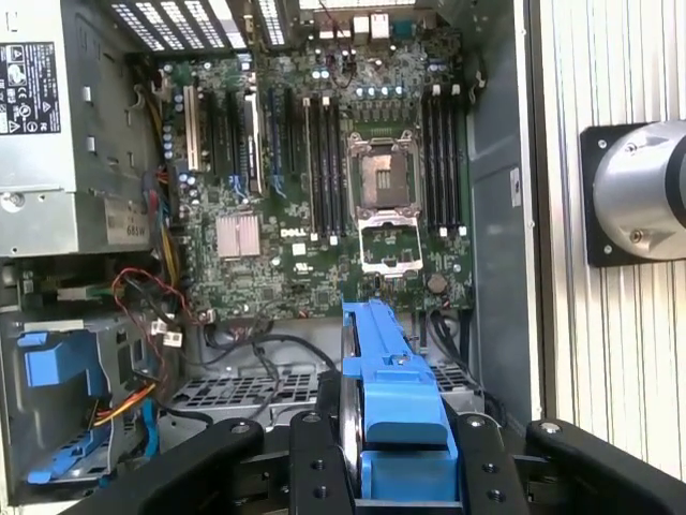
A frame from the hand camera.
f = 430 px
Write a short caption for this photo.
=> A robot gripper holds a blue part over the open case of a Dell computer.
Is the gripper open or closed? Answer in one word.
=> Closed
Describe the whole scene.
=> An open metal computer case lies on its back, showing a green circuit board with dark slots, a silver socket frame and loose cables. A metal unit with a printed label sits at the upper left, with blue plastic parts below it. Black gripper fingers at the bottom hold a blue object, and a ribbed metal surface with a round silver fixture is on the right.
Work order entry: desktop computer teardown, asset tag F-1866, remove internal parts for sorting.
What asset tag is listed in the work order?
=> The asset tag listed is F-1866.
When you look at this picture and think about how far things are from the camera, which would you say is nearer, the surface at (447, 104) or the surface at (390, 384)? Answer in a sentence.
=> The surface at (390, 384) is the nearer one.
